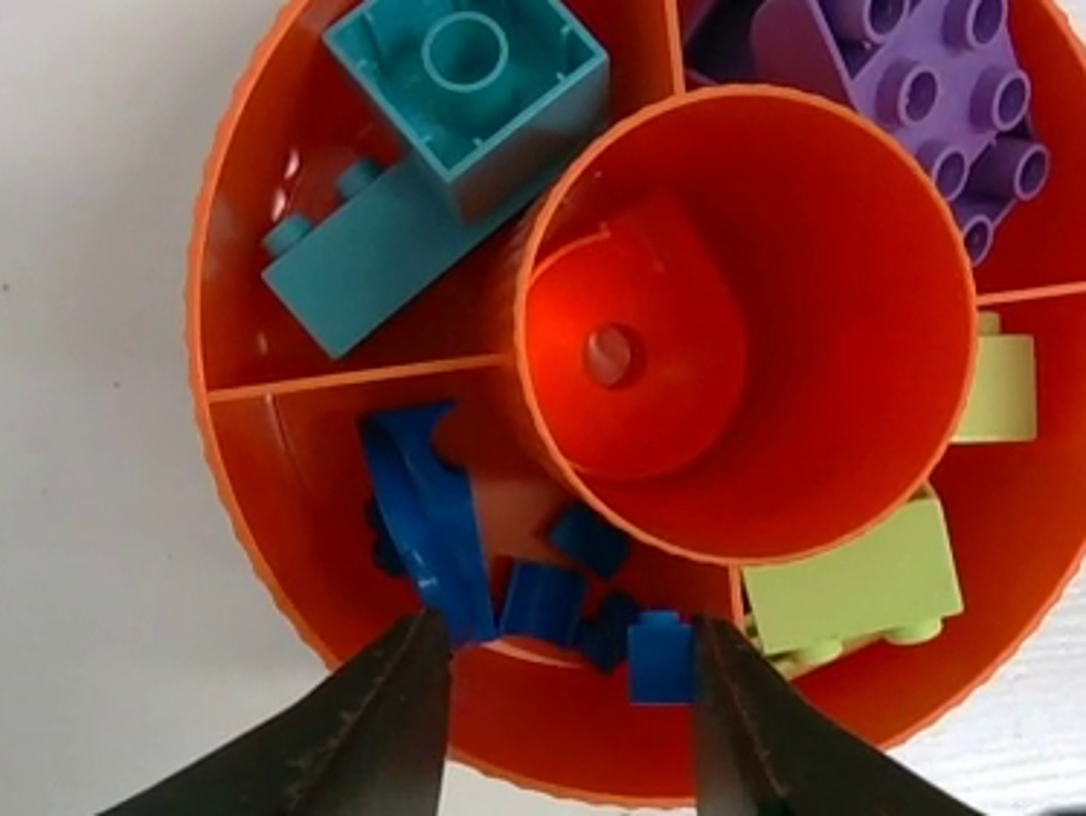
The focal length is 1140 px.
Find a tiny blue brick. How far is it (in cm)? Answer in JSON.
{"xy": [657, 637], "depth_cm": 14.7}
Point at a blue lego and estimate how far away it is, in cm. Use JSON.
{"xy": [477, 65], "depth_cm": 17.9}
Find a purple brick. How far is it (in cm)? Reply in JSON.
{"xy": [889, 21], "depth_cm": 15.6}
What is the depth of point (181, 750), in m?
0.257
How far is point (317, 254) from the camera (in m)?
0.192
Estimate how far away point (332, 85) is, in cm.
19.1
